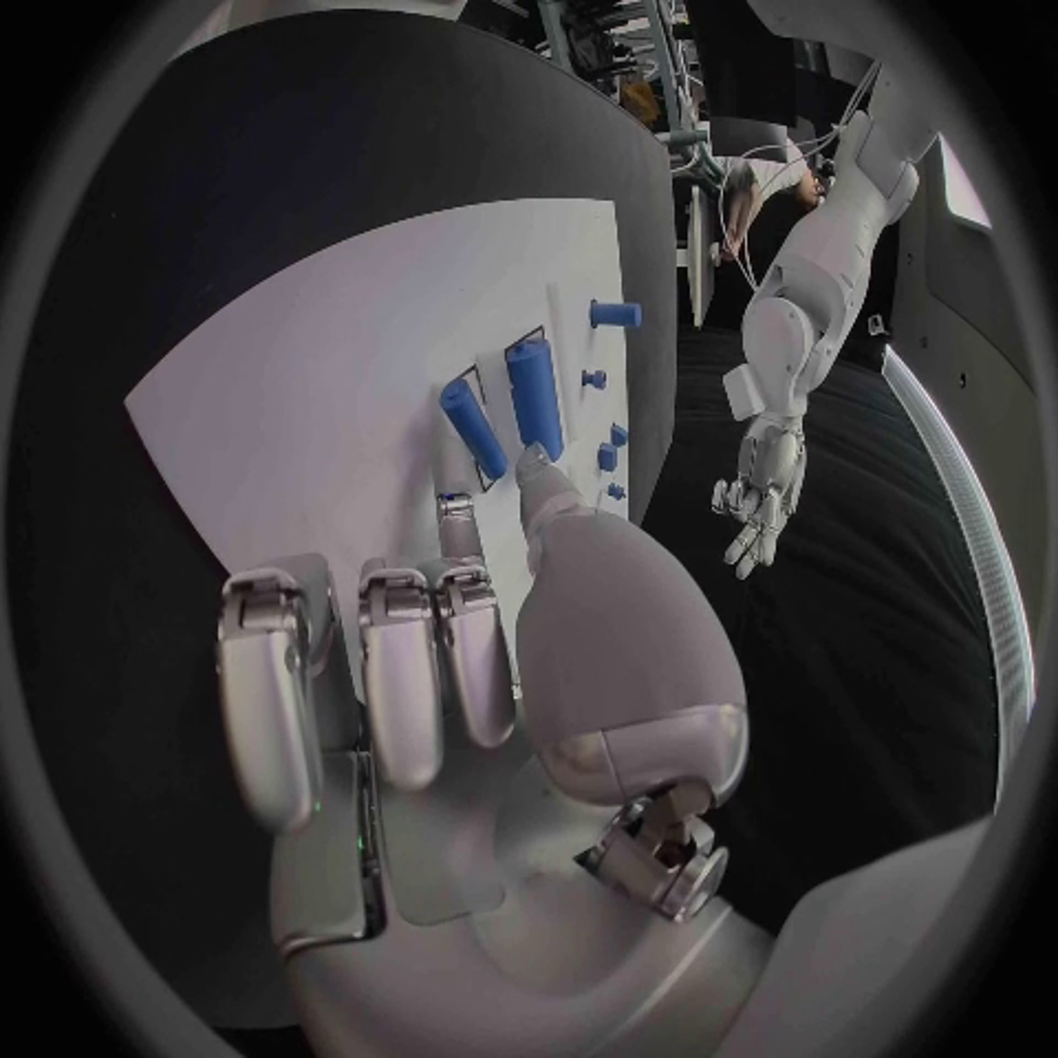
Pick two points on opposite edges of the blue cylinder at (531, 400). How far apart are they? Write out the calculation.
Actual size ~ 2.5 cm
Opposite edges: (515, 403), (557, 397)
Size in the image = sqrt((557 - 515)**2 + (403 - 397)**2) = 42 px
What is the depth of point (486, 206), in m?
0.133
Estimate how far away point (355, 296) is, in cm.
9.7
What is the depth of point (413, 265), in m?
0.112
